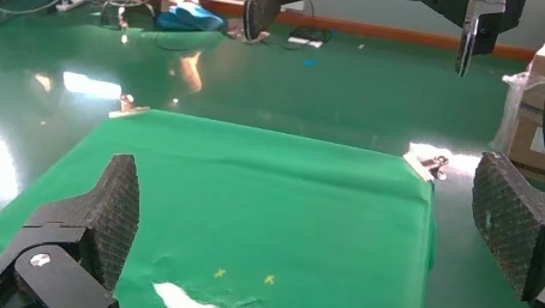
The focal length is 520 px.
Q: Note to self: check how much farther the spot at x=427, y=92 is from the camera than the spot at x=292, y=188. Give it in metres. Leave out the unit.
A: 1.94
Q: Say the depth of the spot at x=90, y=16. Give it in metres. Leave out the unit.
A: 3.48
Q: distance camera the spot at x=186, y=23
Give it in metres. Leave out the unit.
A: 3.37
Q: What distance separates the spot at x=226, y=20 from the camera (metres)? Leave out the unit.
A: 3.47
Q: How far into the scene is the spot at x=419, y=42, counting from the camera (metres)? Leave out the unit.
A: 3.28
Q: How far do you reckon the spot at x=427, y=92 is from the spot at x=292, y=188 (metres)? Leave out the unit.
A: 2.13
